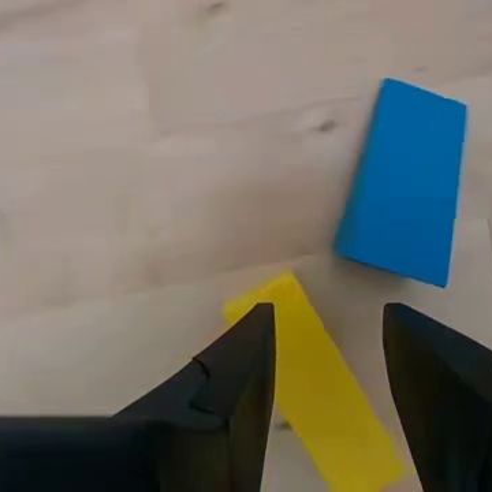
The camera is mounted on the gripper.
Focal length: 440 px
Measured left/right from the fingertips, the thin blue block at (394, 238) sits 2.2 cm right.
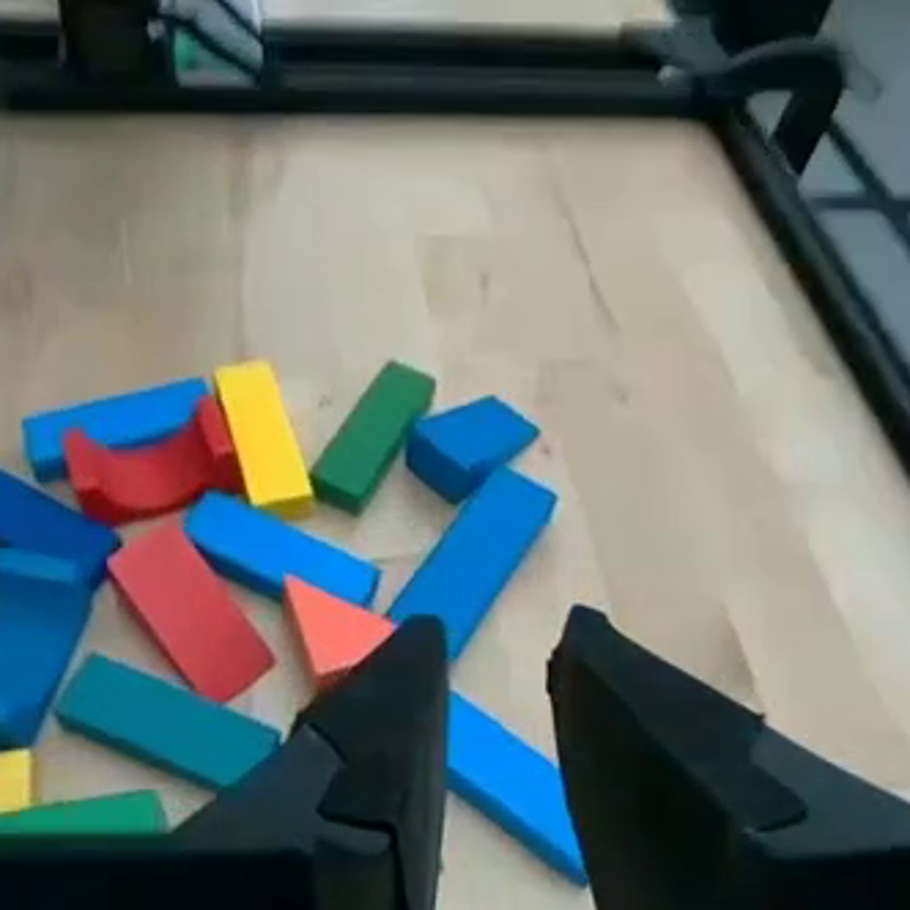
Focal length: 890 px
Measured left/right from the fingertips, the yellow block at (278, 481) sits 6.7 cm left.
